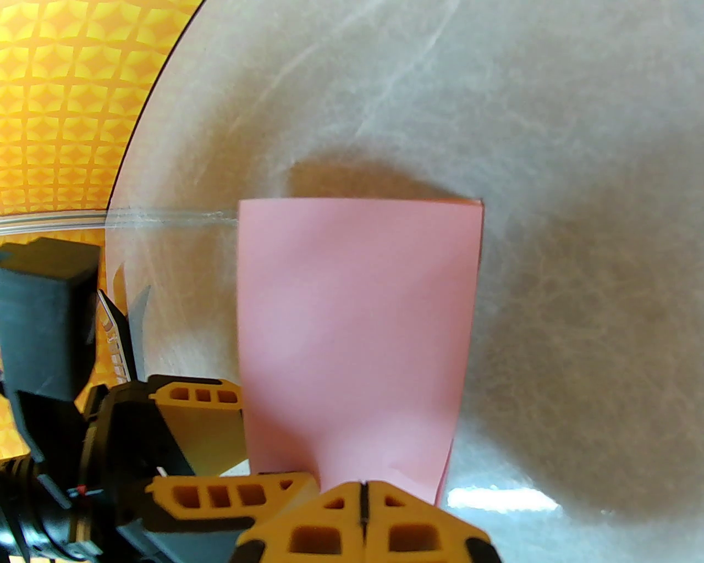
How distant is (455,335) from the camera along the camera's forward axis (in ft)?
0.339

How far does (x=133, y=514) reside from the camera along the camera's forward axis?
87mm

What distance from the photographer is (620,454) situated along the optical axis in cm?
6.9

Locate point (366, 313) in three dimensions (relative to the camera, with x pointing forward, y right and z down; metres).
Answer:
(0.116, 0.002, 0.003)

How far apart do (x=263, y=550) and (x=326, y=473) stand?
3.03 inches

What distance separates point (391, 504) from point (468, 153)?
3.72 inches

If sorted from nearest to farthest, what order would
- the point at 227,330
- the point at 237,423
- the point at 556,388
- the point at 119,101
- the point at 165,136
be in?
the point at 556,388 < the point at 237,423 < the point at 227,330 < the point at 165,136 < the point at 119,101

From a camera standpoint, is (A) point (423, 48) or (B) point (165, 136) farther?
(B) point (165, 136)

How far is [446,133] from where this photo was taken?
0.099 meters

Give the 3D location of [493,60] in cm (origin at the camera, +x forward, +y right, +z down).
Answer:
(8.4, 3.9, -7.1)

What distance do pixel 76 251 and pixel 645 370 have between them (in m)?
0.168

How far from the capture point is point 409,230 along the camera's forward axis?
10.4 centimetres

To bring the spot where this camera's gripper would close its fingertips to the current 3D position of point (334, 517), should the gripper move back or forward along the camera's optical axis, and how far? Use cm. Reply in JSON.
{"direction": "back", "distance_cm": 2.1}

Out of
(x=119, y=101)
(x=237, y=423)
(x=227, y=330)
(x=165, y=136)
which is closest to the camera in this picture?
(x=237, y=423)

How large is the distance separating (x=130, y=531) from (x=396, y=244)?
12.7cm

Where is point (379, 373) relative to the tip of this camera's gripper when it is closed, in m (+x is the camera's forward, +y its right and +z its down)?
(0.027, 0.004, -0.026)

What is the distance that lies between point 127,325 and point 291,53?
452 millimetres

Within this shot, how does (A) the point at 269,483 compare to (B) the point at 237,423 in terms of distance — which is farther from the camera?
(B) the point at 237,423

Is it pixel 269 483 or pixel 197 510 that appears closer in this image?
pixel 197 510

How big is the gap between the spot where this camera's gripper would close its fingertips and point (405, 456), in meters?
0.031

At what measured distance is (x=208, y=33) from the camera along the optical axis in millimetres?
230

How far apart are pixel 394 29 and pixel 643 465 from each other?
0.524 ft

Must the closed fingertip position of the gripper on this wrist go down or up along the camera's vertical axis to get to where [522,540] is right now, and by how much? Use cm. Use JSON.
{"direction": "down", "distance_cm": 2.6}

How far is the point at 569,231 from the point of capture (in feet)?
0.256

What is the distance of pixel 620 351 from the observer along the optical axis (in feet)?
0.231

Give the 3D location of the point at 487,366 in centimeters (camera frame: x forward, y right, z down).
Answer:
(9.7, 3.6, 1.8)

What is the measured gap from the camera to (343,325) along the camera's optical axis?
11.9 centimetres
